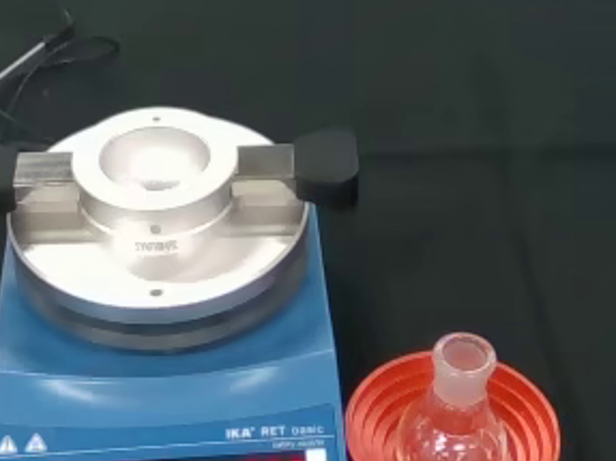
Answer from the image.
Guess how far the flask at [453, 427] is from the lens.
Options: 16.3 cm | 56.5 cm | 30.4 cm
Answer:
56.5 cm
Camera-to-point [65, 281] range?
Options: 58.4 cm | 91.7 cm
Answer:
58.4 cm
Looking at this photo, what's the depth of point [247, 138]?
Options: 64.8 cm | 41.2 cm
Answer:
64.8 cm
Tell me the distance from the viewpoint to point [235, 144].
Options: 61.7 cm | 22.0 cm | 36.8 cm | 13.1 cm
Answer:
61.7 cm
